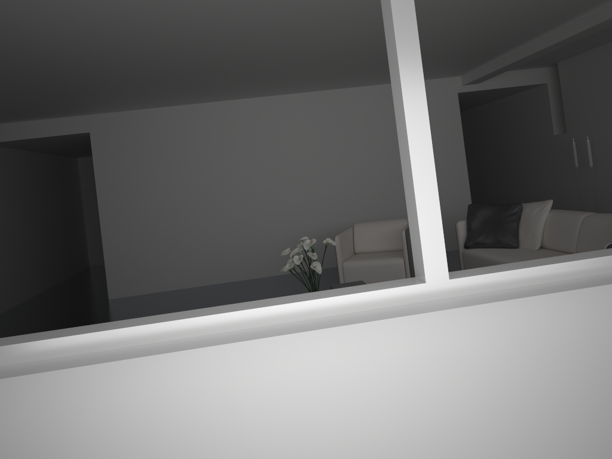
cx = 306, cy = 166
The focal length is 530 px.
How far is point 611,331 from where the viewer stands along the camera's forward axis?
212cm

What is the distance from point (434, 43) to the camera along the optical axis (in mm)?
5351

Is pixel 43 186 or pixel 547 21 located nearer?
pixel 547 21

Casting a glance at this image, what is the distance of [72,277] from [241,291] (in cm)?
467

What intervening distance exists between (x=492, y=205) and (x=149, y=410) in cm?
432

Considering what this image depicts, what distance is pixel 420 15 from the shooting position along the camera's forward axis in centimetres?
424

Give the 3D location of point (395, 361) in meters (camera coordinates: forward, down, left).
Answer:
(2.02, 0.75, -0.35)

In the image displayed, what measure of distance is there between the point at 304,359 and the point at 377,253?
4.01m

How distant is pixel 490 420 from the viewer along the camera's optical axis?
206 centimetres

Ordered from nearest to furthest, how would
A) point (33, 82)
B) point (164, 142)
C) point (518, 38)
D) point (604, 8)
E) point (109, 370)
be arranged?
point (109, 370)
point (604, 8)
point (33, 82)
point (518, 38)
point (164, 142)

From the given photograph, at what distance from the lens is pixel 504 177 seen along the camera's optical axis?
9.52 m

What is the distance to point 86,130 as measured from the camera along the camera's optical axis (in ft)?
23.3

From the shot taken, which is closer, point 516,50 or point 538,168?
point 516,50

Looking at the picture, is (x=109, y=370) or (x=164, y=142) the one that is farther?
(x=164, y=142)

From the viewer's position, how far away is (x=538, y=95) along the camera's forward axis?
26.7 feet

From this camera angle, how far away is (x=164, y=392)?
6.32ft

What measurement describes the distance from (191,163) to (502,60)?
426 cm

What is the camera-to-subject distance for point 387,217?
24.7 feet

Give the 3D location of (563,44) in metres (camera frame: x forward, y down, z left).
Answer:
(5.47, -1.27, -2.67)

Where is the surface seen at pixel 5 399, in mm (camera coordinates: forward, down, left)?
(1866, 827, 1067)

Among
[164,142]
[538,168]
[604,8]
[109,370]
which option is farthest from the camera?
[538,168]

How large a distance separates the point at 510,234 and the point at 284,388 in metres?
3.82

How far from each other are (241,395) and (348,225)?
219 inches
